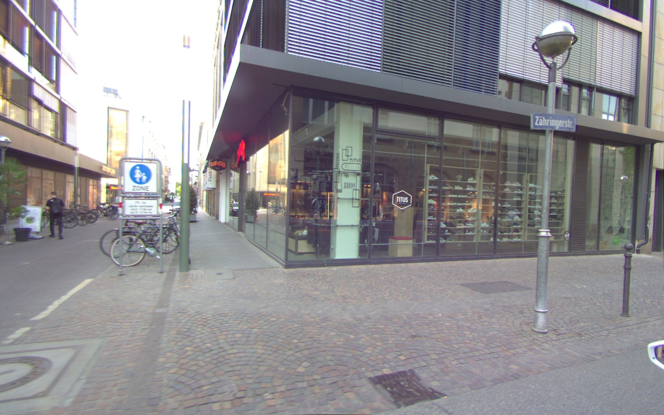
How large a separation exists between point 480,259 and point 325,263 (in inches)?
171

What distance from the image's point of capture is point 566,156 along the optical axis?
444 inches

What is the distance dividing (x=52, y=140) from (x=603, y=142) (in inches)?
1307

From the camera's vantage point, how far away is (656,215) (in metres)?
13.5

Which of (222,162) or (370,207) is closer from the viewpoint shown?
(370,207)

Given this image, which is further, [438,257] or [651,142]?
[651,142]

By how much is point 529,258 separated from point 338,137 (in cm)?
627

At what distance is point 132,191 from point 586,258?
469 inches

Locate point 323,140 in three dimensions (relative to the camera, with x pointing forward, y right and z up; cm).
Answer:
(1284, -42, 253)

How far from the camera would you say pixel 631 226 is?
1246cm

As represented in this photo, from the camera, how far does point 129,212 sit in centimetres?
653

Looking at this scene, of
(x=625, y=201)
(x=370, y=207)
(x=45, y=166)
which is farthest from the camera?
(x=45, y=166)

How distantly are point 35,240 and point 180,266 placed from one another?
8458 millimetres

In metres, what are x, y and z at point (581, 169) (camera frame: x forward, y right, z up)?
(11.32, 8.20, 1.29)

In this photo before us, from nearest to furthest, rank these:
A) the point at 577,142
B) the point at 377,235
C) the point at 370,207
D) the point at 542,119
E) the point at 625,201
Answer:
the point at 542,119 → the point at 370,207 → the point at 377,235 → the point at 577,142 → the point at 625,201

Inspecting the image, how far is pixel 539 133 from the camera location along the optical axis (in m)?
4.25

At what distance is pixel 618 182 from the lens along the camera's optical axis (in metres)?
12.9

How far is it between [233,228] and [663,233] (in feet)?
62.7

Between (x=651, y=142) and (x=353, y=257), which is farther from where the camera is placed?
(x=651, y=142)

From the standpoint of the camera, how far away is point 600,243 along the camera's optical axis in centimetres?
1198

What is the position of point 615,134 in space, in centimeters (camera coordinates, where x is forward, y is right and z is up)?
(1134, 934, 241)

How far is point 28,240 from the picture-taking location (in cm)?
1134

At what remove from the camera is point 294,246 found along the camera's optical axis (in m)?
8.63
